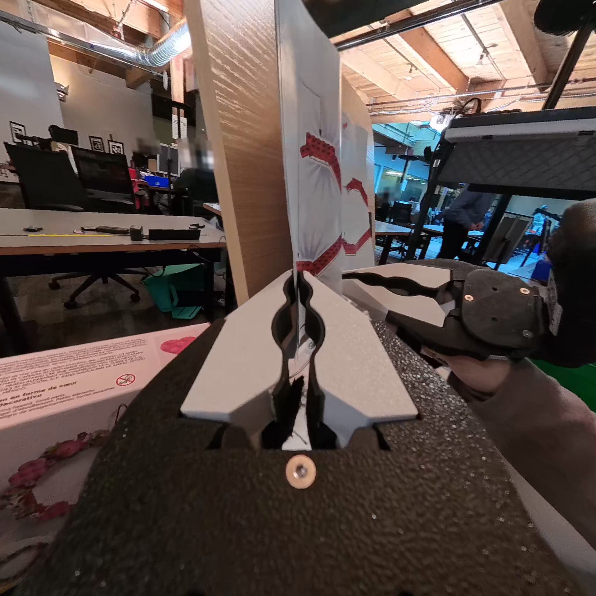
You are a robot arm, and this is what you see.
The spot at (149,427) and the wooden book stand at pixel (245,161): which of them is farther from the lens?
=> wooden book stand at pixel (245,161)
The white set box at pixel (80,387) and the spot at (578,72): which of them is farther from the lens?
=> spot at (578,72)
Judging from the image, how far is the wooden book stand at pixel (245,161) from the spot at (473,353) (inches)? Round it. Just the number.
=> 8
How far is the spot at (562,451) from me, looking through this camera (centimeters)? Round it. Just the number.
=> 20
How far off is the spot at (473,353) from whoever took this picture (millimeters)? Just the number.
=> 179
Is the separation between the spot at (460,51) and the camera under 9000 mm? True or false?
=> True.
